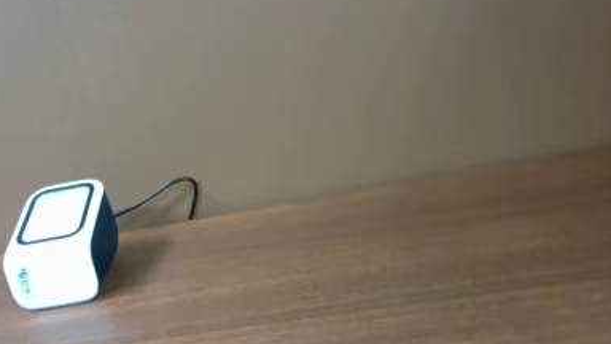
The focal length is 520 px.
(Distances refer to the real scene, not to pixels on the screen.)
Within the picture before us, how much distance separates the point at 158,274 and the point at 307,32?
30.4 centimetres

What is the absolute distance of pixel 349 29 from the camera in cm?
57.5

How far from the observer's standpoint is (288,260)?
51.0 cm

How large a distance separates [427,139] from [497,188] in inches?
4.00

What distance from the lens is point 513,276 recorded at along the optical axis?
0.425m

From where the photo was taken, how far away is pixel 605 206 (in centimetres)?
50.4

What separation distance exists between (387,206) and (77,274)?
0.333m

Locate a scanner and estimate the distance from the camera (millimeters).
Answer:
(61, 246), 485 millimeters

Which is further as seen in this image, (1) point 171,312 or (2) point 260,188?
(2) point 260,188

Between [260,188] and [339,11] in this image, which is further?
[260,188]

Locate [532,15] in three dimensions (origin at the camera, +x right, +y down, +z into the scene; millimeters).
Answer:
(247, -170, 580)

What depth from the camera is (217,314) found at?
442 mm

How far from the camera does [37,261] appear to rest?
48.1cm

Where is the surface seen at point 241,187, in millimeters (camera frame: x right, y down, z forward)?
(-80, 19, 638)

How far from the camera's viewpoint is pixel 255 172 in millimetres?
631

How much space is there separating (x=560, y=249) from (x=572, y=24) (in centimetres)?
27.5

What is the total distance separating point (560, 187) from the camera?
55.4 cm
